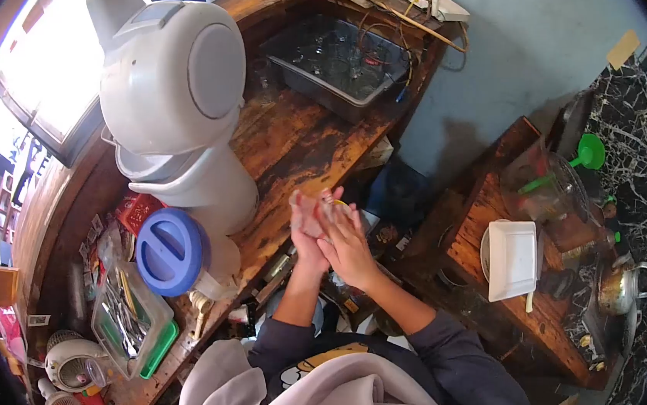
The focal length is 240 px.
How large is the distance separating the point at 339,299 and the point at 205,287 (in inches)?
41.49

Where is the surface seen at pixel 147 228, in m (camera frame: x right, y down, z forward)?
(-0.272, 0.038, 0.289)

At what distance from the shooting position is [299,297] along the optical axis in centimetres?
37.9

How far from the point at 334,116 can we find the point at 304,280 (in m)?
0.443

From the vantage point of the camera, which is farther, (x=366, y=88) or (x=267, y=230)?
(x=366, y=88)

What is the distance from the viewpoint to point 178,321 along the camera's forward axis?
0.447 m

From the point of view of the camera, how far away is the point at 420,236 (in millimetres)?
1023

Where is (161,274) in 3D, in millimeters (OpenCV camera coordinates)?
(-238, 103, 275)

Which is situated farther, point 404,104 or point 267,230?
point 404,104

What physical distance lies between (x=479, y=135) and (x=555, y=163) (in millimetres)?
432

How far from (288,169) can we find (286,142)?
77 mm

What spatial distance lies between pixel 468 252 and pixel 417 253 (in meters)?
0.461

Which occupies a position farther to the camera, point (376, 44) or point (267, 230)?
point (376, 44)

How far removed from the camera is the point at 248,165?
0.576m

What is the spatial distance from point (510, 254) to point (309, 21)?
966 millimetres

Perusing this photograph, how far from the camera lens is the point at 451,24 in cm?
43.7

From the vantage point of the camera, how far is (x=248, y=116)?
0.627 meters

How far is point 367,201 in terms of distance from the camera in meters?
1.439

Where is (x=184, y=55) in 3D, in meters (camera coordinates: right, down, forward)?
(-0.089, -0.093, 0.110)

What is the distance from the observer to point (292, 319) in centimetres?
36.8

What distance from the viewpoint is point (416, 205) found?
4.007ft
